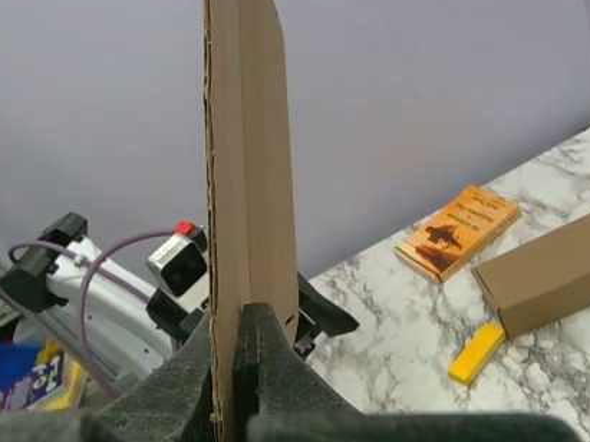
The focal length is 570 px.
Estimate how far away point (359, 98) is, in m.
0.904
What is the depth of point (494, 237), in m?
0.859
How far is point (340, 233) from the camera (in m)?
1.030
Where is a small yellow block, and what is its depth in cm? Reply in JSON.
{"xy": [475, 352], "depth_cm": 71.5}
